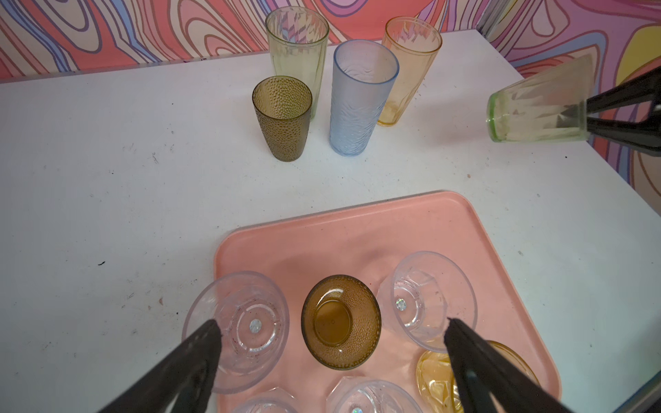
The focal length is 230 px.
Relative to the camera, the tall blue-grey tumbler seen at (x=366, y=65) sits at a depth of 325 millimetres.
Of the pair the pink tray seen at (x=356, y=241) and the amber tumbler seen at (x=341, y=317), the one farther out is the pink tray.
From the image, the width of the tall blue-grey tumbler seen at (x=366, y=65) is estimated at 71 millimetres.
A straight line from the pink tray seen at (x=356, y=241) to the tall blue-grey tumbler seen at (x=366, y=65) would be 233 millimetres long.
